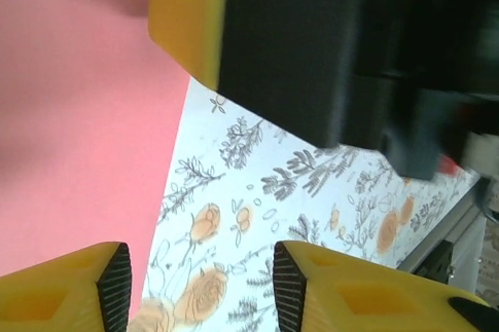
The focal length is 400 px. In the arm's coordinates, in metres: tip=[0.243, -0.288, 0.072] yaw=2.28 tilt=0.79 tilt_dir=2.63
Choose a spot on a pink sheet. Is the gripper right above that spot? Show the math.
Pink sheet: pixel (32, 106)
Where the gripper would land: (79, 188)
Gap right in the picture ≈ -0.014 m
Gap up in the picture ≈ 0.032 m
Picture right, in the arm's axes = (cos(yaw), sin(yaw)) = (cos(2.28), sin(2.28)) = (-0.651, 0.759)
Picture up, in the arm's axes = (-sin(yaw), cos(yaw)) = (-0.759, -0.651)
Move = gap right * picture right + gap up * picture up = -0.014 * (-0.651, 0.759) + 0.032 * (-0.759, -0.651) = (-0.015, -0.031) m
Target = tip + move = (0.243, -0.288) + (-0.015, -0.031) = (0.228, -0.319) m
Distance to move = sqrt((-0.015)^2 + (-0.031)^2) = 0.034 m
Lined up (within 0.02 m)? 0.034 >= 0.02, so no
